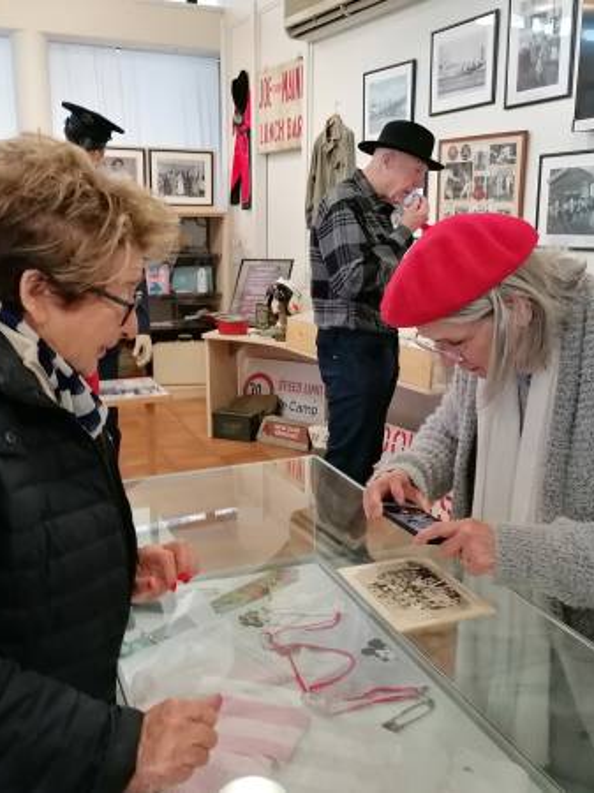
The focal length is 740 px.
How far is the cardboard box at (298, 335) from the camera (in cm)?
471.1
